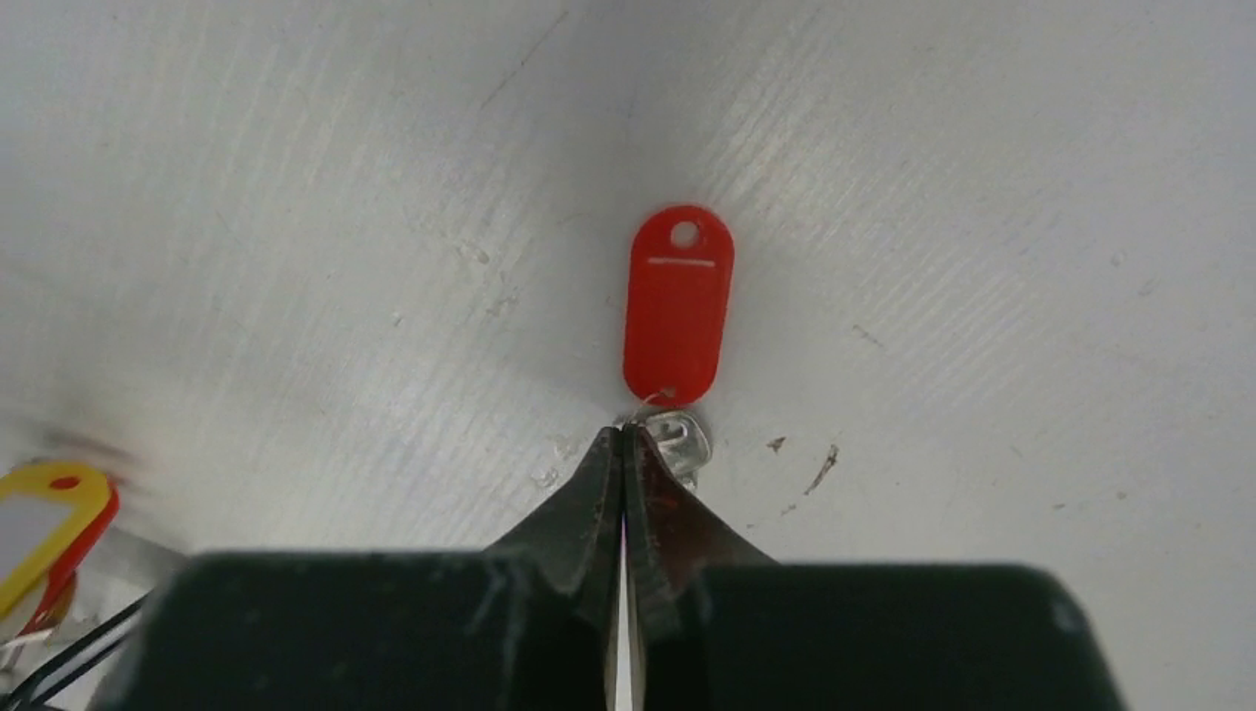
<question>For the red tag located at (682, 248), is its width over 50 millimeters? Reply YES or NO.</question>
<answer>NO.</answer>
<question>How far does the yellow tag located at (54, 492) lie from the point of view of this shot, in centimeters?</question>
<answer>~15.5 centimeters.</answer>
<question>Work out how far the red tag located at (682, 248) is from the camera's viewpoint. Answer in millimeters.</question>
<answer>~135 millimeters.</answer>
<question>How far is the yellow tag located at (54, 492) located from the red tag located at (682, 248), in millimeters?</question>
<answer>~163 millimeters.</answer>
